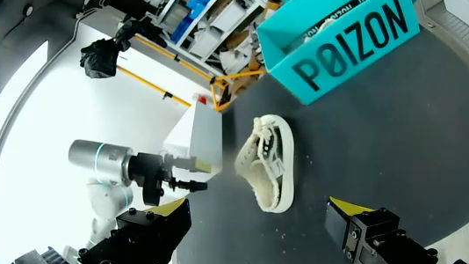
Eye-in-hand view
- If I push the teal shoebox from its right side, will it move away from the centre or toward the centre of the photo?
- Toward the centre.
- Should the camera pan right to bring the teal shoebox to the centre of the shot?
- Yes.
